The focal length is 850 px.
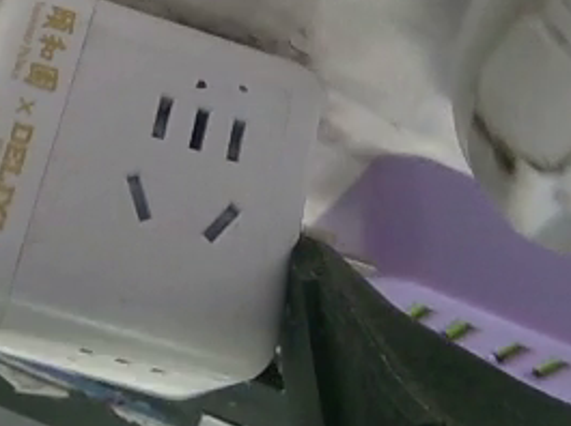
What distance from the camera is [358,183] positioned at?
0.637 feet

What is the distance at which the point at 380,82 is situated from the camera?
0.169m

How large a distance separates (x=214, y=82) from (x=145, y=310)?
3.8cm

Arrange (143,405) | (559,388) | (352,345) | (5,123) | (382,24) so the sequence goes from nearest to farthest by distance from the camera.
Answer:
1. (352,345)
2. (5,123)
3. (382,24)
4. (559,388)
5. (143,405)

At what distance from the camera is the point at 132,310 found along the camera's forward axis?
122mm

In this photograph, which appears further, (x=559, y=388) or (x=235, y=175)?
(x=559, y=388)

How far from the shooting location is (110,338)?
12.2 cm

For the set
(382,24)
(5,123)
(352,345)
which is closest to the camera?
(352,345)

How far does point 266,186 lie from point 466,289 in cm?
6.0

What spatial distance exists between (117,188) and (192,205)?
1.2 centimetres

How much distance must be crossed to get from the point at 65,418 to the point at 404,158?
0.243 metres

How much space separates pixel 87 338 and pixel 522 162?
66 millimetres

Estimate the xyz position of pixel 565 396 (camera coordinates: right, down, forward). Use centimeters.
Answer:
(5.9, 3.9, 19.4)

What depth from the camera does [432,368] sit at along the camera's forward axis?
0.295 ft

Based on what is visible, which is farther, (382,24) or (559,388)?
(559,388)

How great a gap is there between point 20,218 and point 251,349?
39mm

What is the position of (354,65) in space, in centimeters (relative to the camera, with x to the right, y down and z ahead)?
(1.3, -2.9, 16.7)

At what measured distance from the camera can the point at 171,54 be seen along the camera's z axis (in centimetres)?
13.3

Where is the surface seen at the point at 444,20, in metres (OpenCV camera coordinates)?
(0.028, -0.035, 0.154)

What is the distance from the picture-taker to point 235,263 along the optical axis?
129 mm

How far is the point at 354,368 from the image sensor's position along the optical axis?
10.0cm

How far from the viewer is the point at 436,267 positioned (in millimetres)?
174
